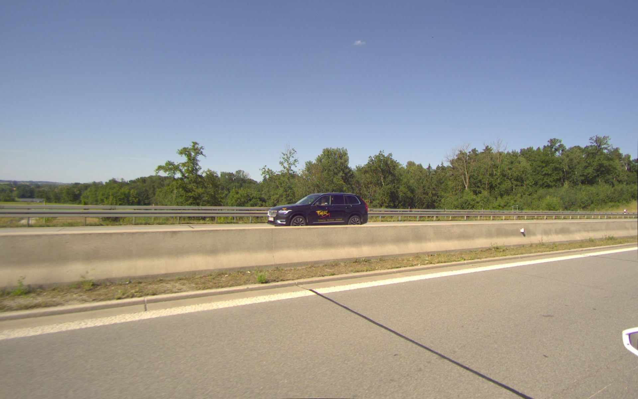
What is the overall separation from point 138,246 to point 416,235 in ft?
22.7

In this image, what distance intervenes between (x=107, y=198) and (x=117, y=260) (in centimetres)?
4873

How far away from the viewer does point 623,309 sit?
475 cm

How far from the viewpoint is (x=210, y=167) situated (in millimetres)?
70291

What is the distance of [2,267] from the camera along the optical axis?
15.9 ft

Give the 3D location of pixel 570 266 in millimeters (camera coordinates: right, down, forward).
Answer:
(6096, 1521, 8005)

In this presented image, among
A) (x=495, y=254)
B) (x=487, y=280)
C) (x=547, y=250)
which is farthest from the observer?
(x=547, y=250)

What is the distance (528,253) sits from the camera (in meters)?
10.4

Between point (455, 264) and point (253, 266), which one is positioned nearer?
point (253, 266)

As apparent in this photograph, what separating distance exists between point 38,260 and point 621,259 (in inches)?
531

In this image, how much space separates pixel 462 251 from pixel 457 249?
0.20 meters

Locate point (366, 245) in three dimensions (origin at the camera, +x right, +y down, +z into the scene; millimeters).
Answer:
(1143, 1074, 8324)

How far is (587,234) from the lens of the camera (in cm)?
1445

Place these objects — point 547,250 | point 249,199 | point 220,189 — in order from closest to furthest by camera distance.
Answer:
1. point 547,250
2. point 220,189
3. point 249,199

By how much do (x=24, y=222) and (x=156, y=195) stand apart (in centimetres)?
4307

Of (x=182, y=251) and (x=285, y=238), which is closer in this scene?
(x=182, y=251)

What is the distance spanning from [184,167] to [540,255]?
66.1 meters

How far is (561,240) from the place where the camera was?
43.1 feet

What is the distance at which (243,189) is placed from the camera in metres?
77.4

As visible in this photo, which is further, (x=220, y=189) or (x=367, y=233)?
(x=220, y=189)

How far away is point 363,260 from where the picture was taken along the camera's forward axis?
7963 mm

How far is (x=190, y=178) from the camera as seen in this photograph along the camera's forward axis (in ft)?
208

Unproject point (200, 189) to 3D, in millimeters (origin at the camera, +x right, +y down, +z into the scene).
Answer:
(-25751, -2562, 69598)
